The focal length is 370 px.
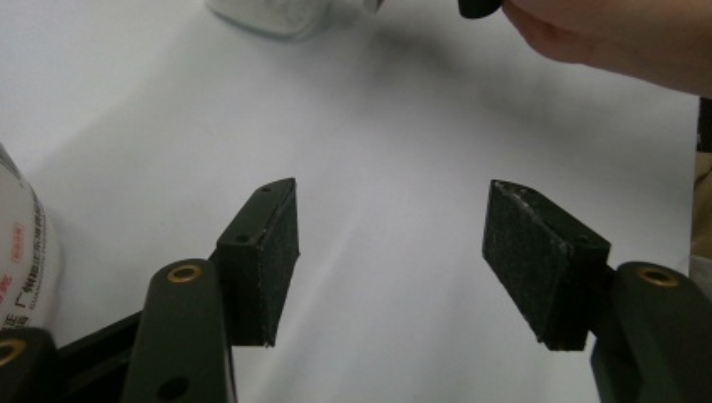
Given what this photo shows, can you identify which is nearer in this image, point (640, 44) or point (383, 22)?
point (640, 44)

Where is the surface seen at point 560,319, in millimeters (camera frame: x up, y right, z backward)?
(-25, 43, -77)

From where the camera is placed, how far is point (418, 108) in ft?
0.741

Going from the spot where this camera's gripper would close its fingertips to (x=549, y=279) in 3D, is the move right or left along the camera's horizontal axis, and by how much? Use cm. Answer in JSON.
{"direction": "right", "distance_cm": 3.1}

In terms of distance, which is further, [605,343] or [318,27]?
[318,27]

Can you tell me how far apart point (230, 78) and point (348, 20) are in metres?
0.092

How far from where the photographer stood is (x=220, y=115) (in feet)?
0.654

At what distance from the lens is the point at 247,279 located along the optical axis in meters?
0.073

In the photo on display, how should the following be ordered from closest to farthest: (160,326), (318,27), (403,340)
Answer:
1. (160,326)
2. (403,340)
3. (318,27)

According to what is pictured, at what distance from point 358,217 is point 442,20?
170 millimetres

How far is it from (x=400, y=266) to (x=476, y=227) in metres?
0.050

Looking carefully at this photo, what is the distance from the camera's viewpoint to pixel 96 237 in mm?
161

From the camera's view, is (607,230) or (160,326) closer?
(160,326)

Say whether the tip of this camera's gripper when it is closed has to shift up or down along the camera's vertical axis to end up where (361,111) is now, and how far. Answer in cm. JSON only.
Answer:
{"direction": "up", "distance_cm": 5.6}

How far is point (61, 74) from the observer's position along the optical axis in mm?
192

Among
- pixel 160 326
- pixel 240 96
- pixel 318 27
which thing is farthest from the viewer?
pixel 318 27

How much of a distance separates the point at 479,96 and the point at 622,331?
20.0cm

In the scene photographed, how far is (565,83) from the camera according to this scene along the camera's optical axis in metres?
0.259

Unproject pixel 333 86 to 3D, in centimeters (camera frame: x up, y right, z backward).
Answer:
(7.0, -1.4, -22.1)

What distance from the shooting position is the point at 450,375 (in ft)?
0.540

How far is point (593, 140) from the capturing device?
242 mm

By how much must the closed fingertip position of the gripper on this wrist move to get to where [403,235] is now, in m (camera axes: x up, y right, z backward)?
(-0.016, 0.015, -0.077)

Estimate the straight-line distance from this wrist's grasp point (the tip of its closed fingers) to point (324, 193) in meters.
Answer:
0.084

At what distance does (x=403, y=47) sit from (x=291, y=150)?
0.112 metres

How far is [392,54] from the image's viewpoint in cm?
24.1

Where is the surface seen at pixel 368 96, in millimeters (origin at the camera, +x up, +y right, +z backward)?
(64, 8, -222)

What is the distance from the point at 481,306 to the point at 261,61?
0.610 feet
